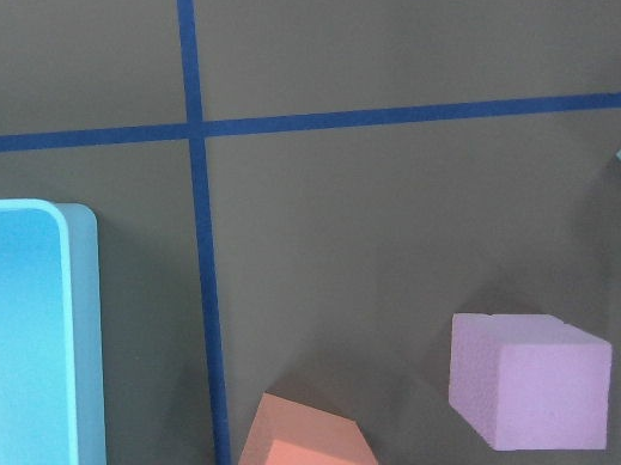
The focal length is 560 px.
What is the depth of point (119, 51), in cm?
34.0
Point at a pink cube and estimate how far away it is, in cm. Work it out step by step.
Location: (529, 374)
Opposite edges: (450, 381), (608, 384)
Size in the image = sqrt((608 - 450)^2 + (384 - 381)^2) = 158 px
Real size: about 8.8 cm
Depth = focal length * real size / size in the image = 560 * 8.8 / 158 = 31.2 cm
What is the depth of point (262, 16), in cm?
34.1
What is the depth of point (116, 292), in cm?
34.6
